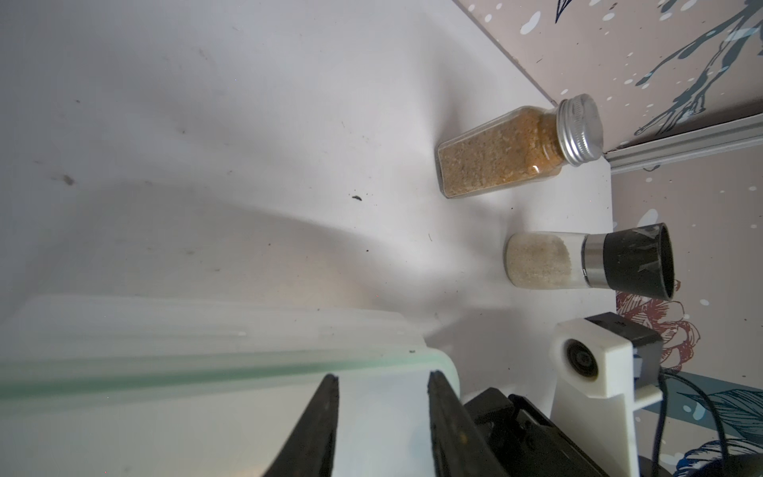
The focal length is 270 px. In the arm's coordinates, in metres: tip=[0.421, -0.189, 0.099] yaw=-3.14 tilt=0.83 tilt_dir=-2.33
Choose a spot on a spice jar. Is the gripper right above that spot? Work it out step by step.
Spice jar: at (518, 150)
Going straight down, the gripper lands at: (294, 333)
Gap right in the picture: about 0.134 m
Gap up in the picture: about 0.117 m
Picture right, in the arm's axes = (cos(yaw), sin(yaw)) = (cos(-3.14), sin(-3.14)) = (-1.000, -0.002)
Picture up, in the arm's axes = (-sin(yaw), cos(yaw)) = (0.002, -1.000)
Move = gap right * picture right + gap up * picture up = 0.134 * (-1.000, -0.002) + 0.117 * (0.002, -1.000) = (-0.134, -0.117) m
New position = tip + move = (0.421, -0.189) + (-0.134, -0.117) = (0.287, -0.306) m
Distance to move = sqrt((-0.134)^2 + (-0.117)^2) = 0.178 m
Lined up (within 0.02 m)? 0.178 >= 0.02, so no
